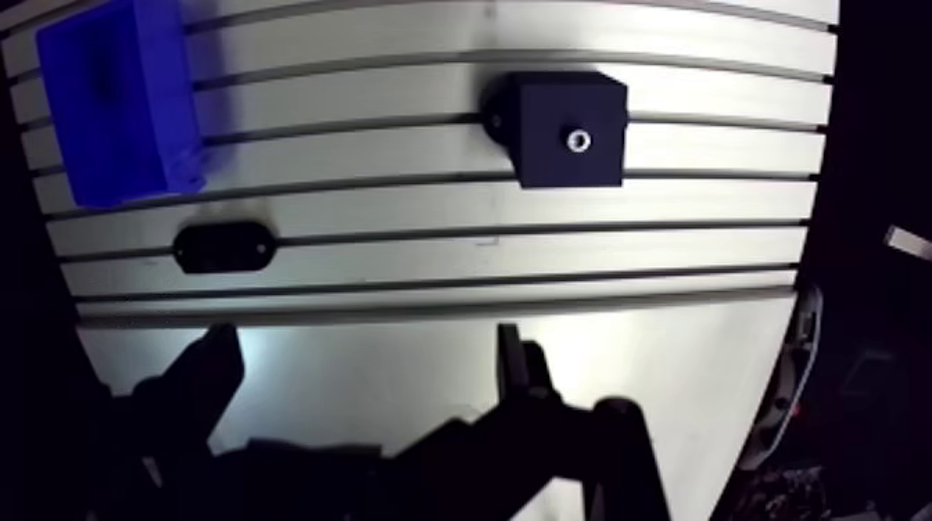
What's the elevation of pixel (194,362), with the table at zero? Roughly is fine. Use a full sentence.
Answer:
Relative to the table, the height of pixel (194,362) is 31 cm.
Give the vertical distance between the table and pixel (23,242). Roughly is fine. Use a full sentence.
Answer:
Relative to the table, the height of pixel (23,242) is 4 cm.
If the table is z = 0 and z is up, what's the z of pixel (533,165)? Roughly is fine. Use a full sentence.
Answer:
Pixel (533,165) is 7 cm above the table.
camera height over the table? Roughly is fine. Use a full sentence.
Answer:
The lens's height over the table is 42 cm.
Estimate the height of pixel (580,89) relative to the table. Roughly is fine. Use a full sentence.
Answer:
Measured up from the table, pixel (580,89) is at 7 cm.
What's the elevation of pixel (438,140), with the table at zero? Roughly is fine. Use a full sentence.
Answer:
Measured up from the table, pixel (438,140) is at 0 cm.
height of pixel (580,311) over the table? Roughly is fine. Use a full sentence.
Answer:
Measured up from the table, pixel (580,311) is at 0 cm.
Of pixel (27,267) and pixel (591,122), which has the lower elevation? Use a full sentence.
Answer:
Of pixel (27,267) and pixel (591,122), pixel (27,267) is lower.
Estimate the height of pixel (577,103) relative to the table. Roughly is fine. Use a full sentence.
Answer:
Relative to the table, the height of pixel (577,103) is 7 cm.
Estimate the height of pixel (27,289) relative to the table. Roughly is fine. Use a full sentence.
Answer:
Measured up from the table, pixel (27,289) is at 5 cm.
